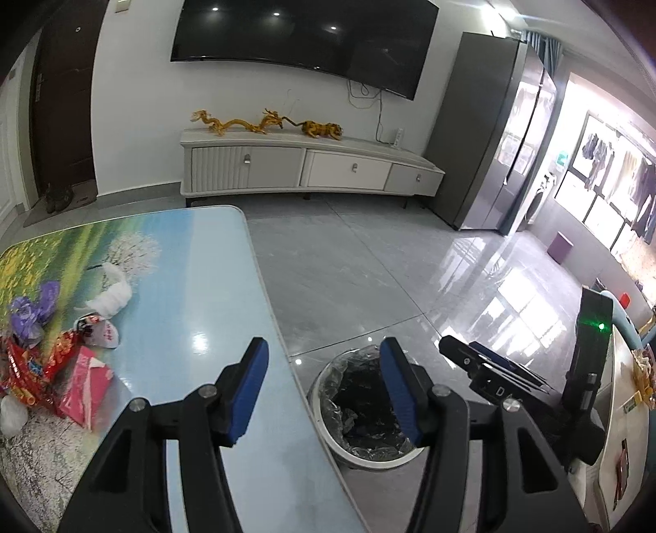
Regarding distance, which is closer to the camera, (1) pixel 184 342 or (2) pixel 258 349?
(2) pixel 258 349

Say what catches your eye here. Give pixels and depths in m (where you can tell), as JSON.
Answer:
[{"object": "bin", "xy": [361, 414]}, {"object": "pink packet", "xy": [84, 388]}, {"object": "white wad", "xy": [113, 293], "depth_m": 0.198}, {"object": "table", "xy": [197, 287], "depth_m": 0.269}, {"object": "red wrapper", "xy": [37, 369]}, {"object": "purple wrapper", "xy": [35, 308]}]

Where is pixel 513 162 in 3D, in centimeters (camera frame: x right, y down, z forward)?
(156.0, -94.0, 148.9)

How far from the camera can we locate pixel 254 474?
0.14 m

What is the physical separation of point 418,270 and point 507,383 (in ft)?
3.95

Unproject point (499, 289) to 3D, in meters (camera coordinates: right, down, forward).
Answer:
(1.141, 0.085, 1.355)

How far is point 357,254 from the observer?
1229mm

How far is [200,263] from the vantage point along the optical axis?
0.30 meters

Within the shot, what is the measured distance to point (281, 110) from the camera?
1227mm

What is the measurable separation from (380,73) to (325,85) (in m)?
0.39

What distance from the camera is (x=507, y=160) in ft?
4.72

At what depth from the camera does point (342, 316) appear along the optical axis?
3.002 ft

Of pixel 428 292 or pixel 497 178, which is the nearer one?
pixel 428 292

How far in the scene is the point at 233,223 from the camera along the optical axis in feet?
1.24

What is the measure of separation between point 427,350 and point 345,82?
5.125 ft

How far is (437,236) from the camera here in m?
1.64

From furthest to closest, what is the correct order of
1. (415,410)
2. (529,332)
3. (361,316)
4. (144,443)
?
1. (529,332)
2. (361,316)
3. (415,410)
4. (144,443)

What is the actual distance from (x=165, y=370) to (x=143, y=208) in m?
1.38
